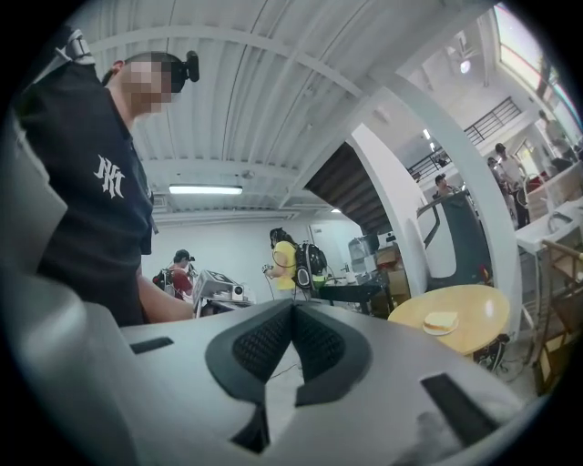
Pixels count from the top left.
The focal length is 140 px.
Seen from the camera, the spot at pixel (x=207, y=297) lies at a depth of 0.21 m.
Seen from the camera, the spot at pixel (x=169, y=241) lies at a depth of 2.52 m.
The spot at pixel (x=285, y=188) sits 3.04 m from the camera.
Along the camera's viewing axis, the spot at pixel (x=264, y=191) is 2.91 m out.
